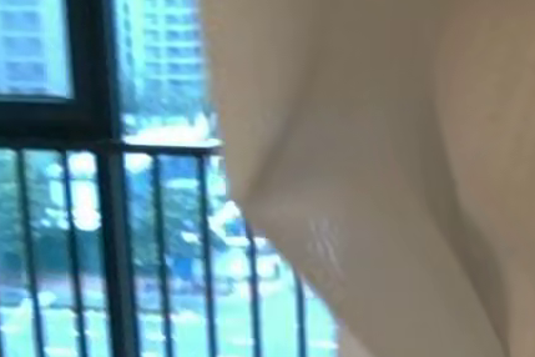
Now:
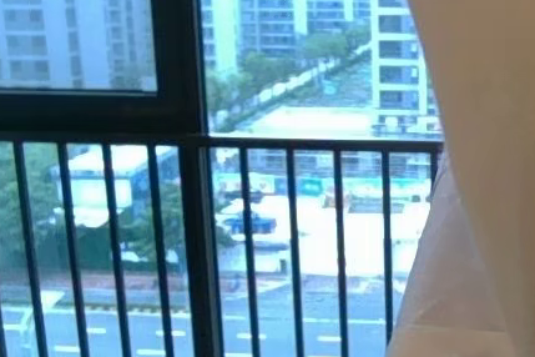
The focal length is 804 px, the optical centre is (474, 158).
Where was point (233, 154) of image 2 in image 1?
[148, 161]
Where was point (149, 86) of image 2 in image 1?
[66, 92]
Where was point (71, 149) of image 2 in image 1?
out of view
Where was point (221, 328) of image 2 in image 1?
[137, 335]
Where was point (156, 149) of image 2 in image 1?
[69, 154]
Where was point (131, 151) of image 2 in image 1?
[44, 157]
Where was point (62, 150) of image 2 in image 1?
out of view
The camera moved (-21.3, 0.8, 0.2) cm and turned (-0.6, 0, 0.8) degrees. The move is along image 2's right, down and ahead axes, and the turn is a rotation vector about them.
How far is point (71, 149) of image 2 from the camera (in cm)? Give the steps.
Same point in image 1: out of view, so can't triangulate
Estimated depth ≈ 197.3 cm
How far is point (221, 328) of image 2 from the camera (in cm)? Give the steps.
Same point in image 1: (137, 335)
Lens distortion: small
Corrected for the turn = (137, 335) rotated by (0.6, 0, -0.8) degrees = (140, 331)
Disparity in x = 140 - 221 = -81 px
Pixels from centre = 140 - 474 = -334 px
Depth = (focal length * move right - pixels from centre * move ahead) / disparity = (804 * (-21.3) - (-334) * 0.2) / (-81) = (-17125.2 - (-66.8)) / (-81) = -17058.4 / (-81) = 210.6 cm
